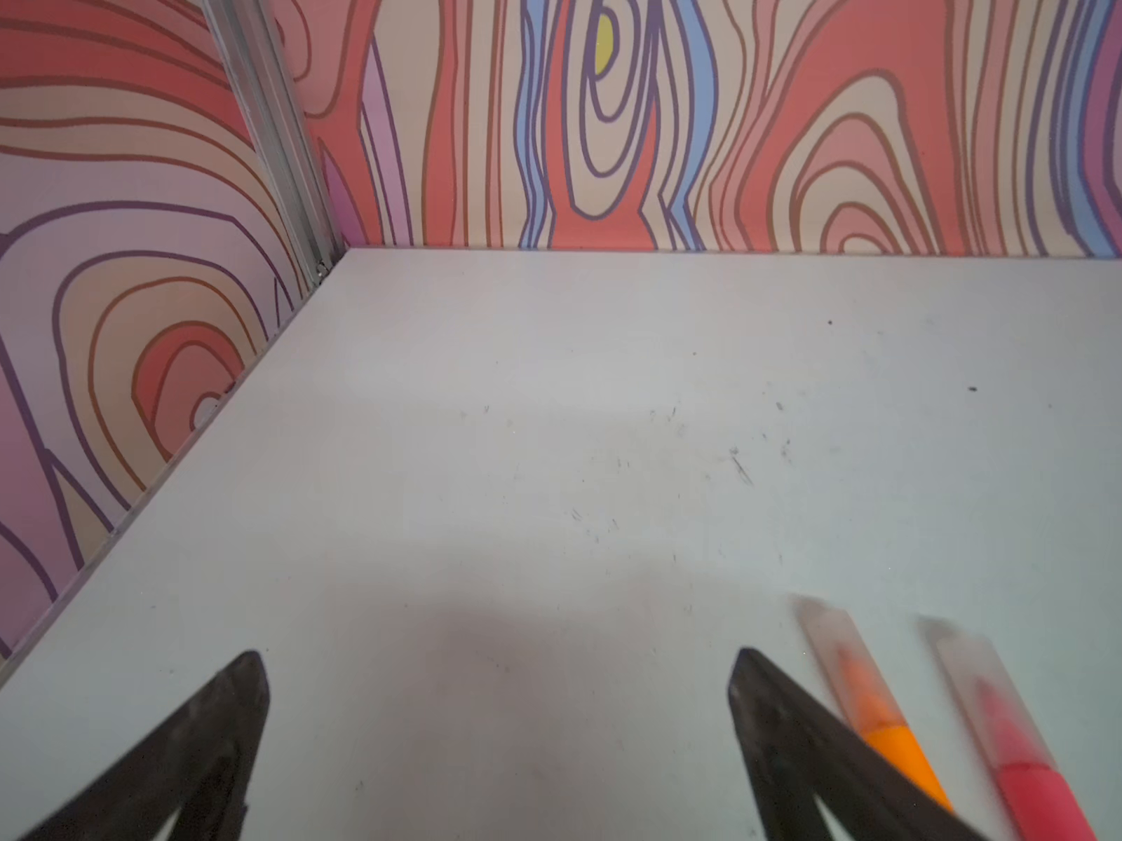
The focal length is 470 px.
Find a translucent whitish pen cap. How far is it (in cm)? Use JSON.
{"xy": [1009, 740], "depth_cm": 14.9}
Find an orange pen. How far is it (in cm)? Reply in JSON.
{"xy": [860, 687], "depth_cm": 16.0}
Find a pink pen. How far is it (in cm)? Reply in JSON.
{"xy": [1037, 795], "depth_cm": 13.7}
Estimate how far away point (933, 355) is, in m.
0.279
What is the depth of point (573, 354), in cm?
30.7
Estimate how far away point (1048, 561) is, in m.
0.192
